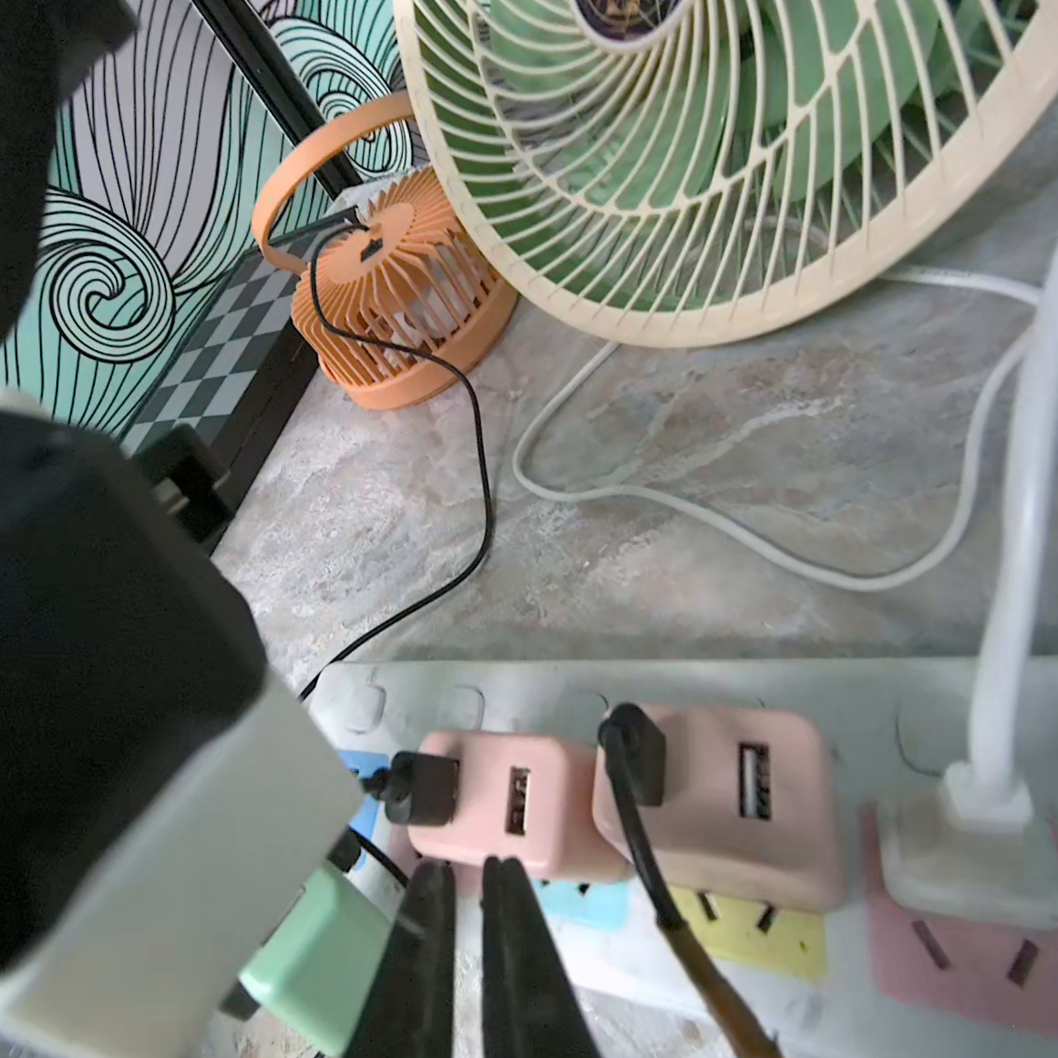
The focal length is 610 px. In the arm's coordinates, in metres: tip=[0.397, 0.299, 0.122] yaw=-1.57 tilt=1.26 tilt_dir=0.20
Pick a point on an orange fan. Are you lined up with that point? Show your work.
Orange fan: at (412, 286)
Where the gripper would land, going straight down: (636, 981)
Gap right in the image ≈ -0.051 m
Gap up in the image ≈ 0.292 m
Image right, in the arm's axes = (cos(yaw), sin(yaw)) = (cos(-1.57), sin(-1.57)) = (0.001, -1.000)
Image up, in the arm's axes = (-sin(yaw), cos(yaw)) = (1.000, 0.001)
Move = gap right × image right + gap up × image up = -0.051 × (0.001, -1.000) + 0.292 × (1.000, 0.001) = (0.292, 0.051) m
Target = tip + move = (0.397, 0.299) + (0.292, 0.051) = (0.689, 0.350) m
Length of the move = √(0.292² + 0.051²) = 0.296 m
Lined up (within 0.02 m)? 0.296 ≥ 0.02, so no
